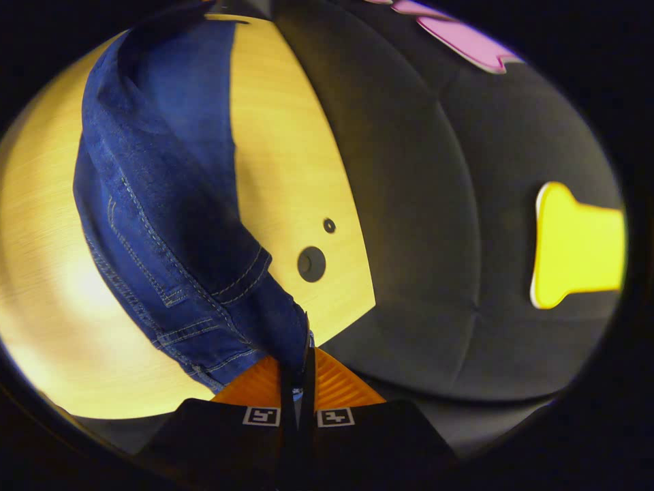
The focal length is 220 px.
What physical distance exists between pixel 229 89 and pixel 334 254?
34.9 centimetres

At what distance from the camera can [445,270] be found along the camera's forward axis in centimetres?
28.3

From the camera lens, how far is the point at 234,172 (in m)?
0.241

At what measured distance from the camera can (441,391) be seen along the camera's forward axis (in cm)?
35.0

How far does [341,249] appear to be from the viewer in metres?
0.367

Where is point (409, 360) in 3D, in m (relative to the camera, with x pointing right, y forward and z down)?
(0.191, 0.394, 0.278)

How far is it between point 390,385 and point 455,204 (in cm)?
52.9

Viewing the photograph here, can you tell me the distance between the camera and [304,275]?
314 millimetres

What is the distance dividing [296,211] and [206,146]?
0.161 metres

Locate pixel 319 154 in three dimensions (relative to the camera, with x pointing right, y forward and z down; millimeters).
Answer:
(-9, 341, -174)

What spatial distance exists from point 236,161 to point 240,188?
42 mm

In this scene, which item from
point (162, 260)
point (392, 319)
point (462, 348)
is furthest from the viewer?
point (392, 319)

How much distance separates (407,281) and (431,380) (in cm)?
29.9

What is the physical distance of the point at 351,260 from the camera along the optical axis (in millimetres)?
383

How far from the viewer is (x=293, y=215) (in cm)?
30.2

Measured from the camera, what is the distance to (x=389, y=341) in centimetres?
42.0

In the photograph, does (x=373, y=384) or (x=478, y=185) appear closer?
(x=478, y=185)

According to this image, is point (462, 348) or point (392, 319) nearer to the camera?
point (462, 348)

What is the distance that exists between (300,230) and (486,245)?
25.5cm

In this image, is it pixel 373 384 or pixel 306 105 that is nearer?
pixel 306 105

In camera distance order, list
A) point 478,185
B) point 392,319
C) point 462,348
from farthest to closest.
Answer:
point 392,319, point 462,348, point 478,185

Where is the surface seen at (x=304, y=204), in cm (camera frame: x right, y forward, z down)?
(-3.2, 31.6, -6.8)

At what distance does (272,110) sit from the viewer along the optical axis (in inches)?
11.02
